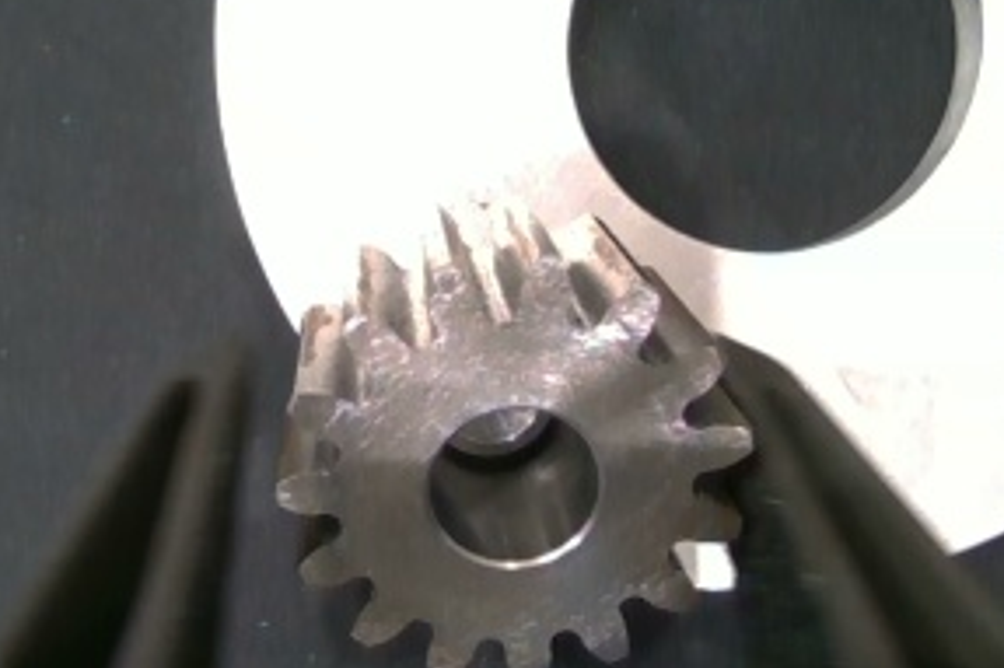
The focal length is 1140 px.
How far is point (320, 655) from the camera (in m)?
0.159
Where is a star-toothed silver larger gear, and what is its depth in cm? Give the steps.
Position in the image: (463, 519)
Edge pixels: (292, 412), (696, 476)
Span in pixels = sqrt((696 - 292)**2 + (476 - 412)**2) = 409 px
Physical span ~ 3.7 cm
Distance = focal length * physical span / span in pixels = 1140 * 3.7 / 409 = 10.3 cm
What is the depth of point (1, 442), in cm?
15.5
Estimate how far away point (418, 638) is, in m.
0.158
